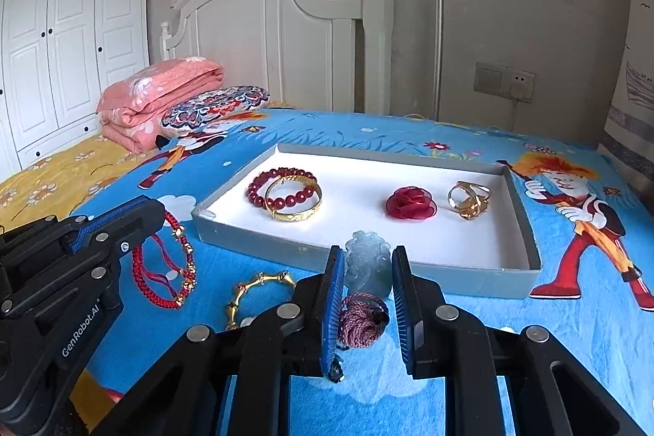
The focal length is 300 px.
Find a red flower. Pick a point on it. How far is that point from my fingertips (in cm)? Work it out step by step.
Where the fingertips would meet: pixel (370, 265), depth ≈ 12.9 cm
Red flower: pixel (409, 203), depth ≈ 26.8 cm
Ahead = object depth - fingertip depth = 26.8 - 12.9 = 13.9 cm
Right of the fingertips ≈ 3.7 cm
Down from the fingertips ≈ -1.9 cm
Distance = sqrt(ahead^2 + right^2 + down^2) = sqrt(13.9^2 + 3.7^2 + (-1.9)^2) = 14.5 cm
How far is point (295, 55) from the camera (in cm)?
97.7
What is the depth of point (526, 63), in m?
0.685
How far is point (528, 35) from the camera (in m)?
0.647
